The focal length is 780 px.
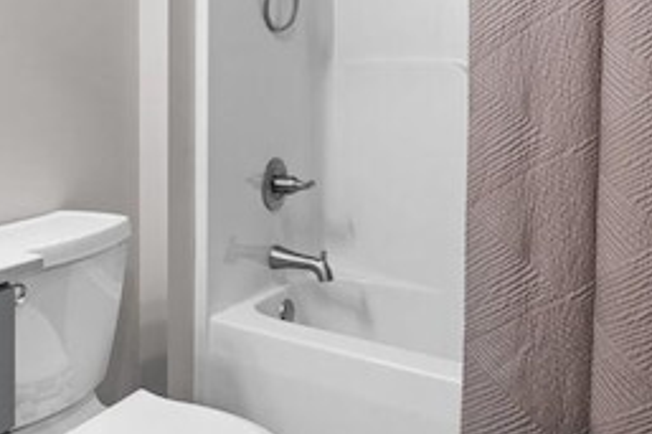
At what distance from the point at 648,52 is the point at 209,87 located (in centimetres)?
103

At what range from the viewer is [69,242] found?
1470 mm

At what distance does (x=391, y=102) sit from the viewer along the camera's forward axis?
2.71 meters

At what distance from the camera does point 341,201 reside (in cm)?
283

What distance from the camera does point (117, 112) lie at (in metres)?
1.98

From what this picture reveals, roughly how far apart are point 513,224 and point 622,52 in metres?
0.42

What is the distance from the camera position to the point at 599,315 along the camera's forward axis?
1751mm

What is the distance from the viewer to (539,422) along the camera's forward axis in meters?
1.85

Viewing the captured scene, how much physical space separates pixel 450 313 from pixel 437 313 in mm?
40

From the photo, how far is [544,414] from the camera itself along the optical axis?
1.85 meters

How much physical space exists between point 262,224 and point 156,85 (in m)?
0.61

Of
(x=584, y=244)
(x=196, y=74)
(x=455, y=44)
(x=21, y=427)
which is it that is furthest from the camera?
(x=455, y=44)

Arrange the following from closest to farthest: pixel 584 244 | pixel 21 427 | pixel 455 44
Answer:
pixel 21 427, pixel 584 244, pixel 455 44

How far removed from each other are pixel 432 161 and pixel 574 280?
0.95m

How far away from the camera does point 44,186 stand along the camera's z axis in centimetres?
174

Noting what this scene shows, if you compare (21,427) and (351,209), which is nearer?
(21,427)

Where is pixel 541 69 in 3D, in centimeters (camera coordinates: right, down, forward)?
(44, -32, 175)

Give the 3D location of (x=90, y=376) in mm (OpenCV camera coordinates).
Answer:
(-499, 338, 1641)

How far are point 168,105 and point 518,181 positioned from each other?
0.86m

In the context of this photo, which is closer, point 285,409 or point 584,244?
point 584,244

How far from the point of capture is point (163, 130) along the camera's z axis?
80.2 inches

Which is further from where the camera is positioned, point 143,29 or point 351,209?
point 351,209

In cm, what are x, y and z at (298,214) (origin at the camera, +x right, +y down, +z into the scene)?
(-10, -1, 267)
